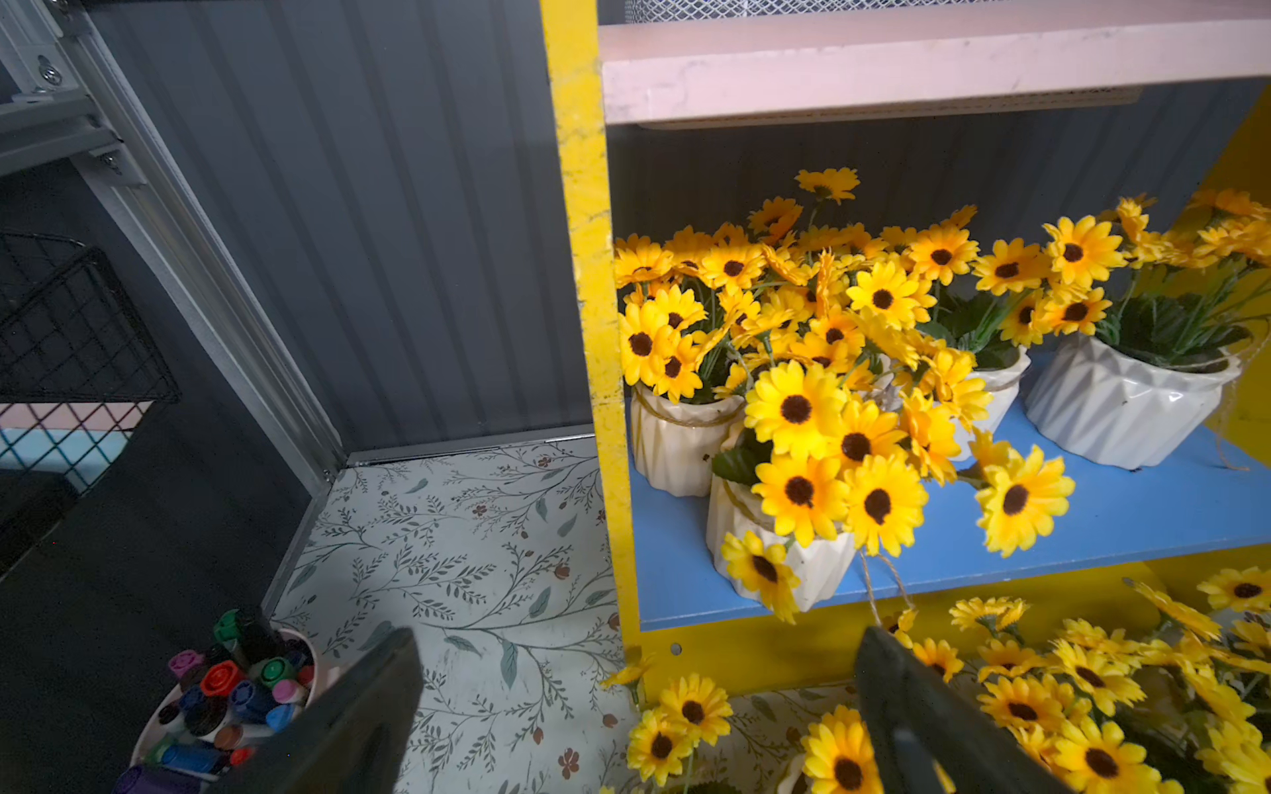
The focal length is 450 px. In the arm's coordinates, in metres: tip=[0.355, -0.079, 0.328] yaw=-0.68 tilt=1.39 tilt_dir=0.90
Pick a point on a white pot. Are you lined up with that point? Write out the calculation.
White pot: at (1119, 409)
Going straight down, the gripper lands: below the picture
Gap right in the picture ≈ 0.345 m
Gap up in the picture ≈ 0.203 m
Picture right, in the arm's axes = (cos(yaw), sin(yaw)) = (cos(-0.68), sin(-0.68)) = (0.778, -0.629)
Picture up, in the arm's axes = (-sin(yaw), cos(yaw)) = (0.629, 0.778)
Move = gap right * picture right + gap up * picture up = 0.345 * (0.778, -0.629) + 0.203 * (0.629, 0.778) = (0.396, -0.059) m
Target = tip + move = (0.355, -0.079) + (0.396, -0.059) = (0.751, -0.138) m
Length of the move = sqrt(0.396^2 + (-0.059)^2) = 0.400 m
Lined up (within 0.02 m)? 0.400 >= 0.02, so no
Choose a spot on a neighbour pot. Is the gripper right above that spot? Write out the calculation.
Neighbour pot: at (999, 378)
Going straight down, the gripper lands: below the picture
Gap right in the picture ≈ 0.248 m
Gap up in the picture ≈ 0.205 m
Picture right, in the arm's axes = (cos(yaw), sin(yaw)) = (cos(-0.68), sin(-0.68)) = (0.778, -0.629)
Picture up, in the arm's axes = (-sin(yaw), cos(yaw)) = (0.629, 0.778)
Move = gap right * picture right + gap up * picture up = 0.248 * (0.778, -0.629) + 0.205 * (0.629, 0.778) = (0.322, 0.003) m
Target = tip + move = (0.355, -0.079) + (0.322, 0.003) = (0.677, -0.076) m
Length of the move = sqrt(0.322^2 + 0.003^2) = 0.322 m
Lined up (within 0.02 m)? 0.322 >= 0.02, so no
